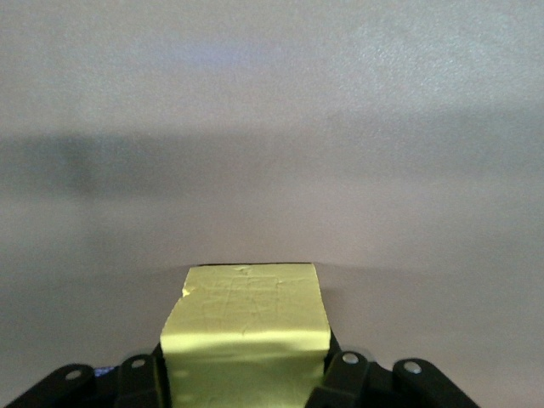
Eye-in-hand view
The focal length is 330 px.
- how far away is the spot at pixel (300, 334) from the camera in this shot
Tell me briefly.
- I'd estimate 11.3 cm.
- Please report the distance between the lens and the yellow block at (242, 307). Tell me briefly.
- Depth: 12.7 cm.
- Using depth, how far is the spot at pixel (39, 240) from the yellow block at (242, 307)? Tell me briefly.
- Just about 11.7 cm.
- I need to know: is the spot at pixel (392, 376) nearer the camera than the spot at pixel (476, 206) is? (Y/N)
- Y
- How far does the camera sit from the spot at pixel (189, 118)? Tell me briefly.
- 14.9 cm or so.
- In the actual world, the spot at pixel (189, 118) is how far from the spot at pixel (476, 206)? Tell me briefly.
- Around 14.3 cm, point to point.
